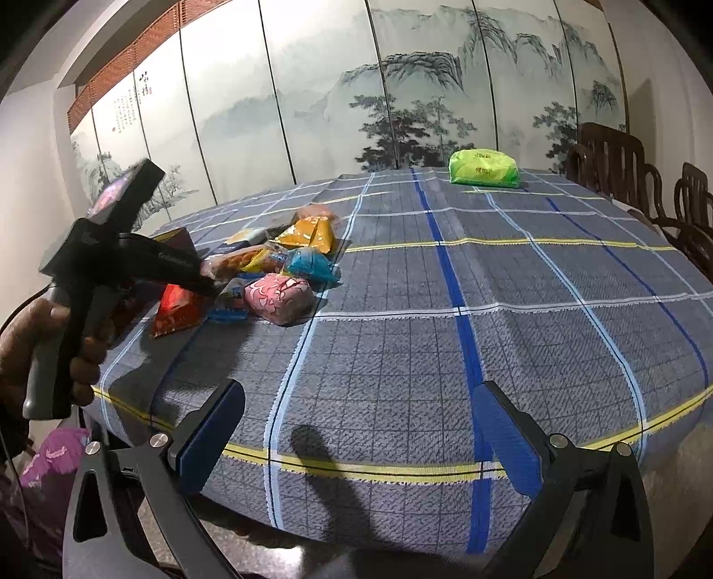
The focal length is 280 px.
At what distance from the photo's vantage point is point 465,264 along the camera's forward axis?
8.94 inches

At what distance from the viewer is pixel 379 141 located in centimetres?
105.7

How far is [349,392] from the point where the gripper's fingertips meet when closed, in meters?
0.02

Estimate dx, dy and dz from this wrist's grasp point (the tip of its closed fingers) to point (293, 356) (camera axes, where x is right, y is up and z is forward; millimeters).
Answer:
(-42, 2, 42)

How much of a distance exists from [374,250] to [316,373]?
0.518 feet

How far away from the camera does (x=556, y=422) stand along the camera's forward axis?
0.10 metres

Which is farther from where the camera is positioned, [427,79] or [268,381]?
[427,79]

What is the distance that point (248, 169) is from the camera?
1207mm

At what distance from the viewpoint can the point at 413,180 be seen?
0.54 meters

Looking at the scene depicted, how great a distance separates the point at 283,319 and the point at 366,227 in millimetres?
188

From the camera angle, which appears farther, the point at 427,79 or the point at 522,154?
the point at 522,154

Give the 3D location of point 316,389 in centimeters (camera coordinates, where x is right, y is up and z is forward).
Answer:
(-2.3, -4.9, 14.7)

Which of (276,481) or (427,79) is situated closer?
(276,481)

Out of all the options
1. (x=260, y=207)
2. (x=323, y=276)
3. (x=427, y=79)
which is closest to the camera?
(x=323, y=276)

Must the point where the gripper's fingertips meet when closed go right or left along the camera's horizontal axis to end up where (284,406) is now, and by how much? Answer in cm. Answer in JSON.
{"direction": "left", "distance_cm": 4.1}

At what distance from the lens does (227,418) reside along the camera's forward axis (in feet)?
0.28

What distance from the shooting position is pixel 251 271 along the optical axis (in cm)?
25.1

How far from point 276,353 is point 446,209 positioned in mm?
302

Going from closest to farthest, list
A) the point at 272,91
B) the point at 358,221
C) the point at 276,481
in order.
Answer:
the point at 276,481
the point at 358,221
the point at 272,91

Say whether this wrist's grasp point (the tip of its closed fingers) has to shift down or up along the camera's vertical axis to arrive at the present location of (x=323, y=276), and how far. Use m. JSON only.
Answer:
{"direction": "up", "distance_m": 0.059}

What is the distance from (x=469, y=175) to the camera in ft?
1.45

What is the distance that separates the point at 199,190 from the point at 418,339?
1.63 metres

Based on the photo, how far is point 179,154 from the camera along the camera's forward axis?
1.17m

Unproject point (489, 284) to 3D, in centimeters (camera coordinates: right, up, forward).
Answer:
(10.4, 1.4, 19.9)

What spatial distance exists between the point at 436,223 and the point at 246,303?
0.23 metres

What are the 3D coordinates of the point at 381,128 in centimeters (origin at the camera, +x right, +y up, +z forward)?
(10.5, 75.4, 101.9)

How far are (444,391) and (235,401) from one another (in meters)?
0.10
